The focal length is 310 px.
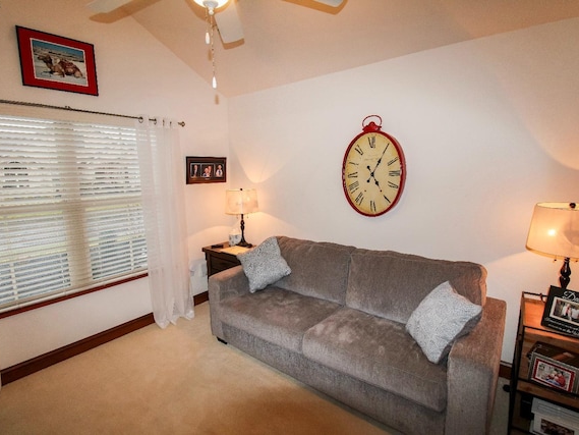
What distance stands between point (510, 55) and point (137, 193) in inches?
126

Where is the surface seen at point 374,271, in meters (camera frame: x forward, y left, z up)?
(2.42, -0.65, -0.41)

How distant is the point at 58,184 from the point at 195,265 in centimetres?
162

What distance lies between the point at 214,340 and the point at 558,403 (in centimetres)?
242

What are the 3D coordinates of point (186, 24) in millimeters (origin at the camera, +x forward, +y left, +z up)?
(2718, 893, 1667)

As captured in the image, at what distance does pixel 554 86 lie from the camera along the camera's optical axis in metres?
1.98

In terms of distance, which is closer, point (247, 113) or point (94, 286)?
point (94, 286)

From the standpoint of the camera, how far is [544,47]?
197 centimetres

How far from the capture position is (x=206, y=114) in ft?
11.7

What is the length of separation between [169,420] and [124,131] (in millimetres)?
2386

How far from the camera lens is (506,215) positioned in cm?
221

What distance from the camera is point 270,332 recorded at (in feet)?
7.51

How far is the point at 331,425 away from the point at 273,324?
2.34 feet

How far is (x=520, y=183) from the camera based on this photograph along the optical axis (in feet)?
7.04

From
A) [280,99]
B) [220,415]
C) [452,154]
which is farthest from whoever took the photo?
[280,99]

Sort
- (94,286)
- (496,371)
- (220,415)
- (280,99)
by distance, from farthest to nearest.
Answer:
1. (280,99)
2. (94,286)
3. (220,415)
4. (496,371)

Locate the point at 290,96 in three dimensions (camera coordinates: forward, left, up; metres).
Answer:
(3.22, -0.01, 1.24)

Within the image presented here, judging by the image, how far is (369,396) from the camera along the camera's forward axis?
189 cm

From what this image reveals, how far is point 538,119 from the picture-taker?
80.6 inches

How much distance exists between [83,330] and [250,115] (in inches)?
106

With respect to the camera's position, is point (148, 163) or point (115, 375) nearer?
point (115, 375)

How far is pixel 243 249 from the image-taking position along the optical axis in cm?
352

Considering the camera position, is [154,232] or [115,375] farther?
[154,232]
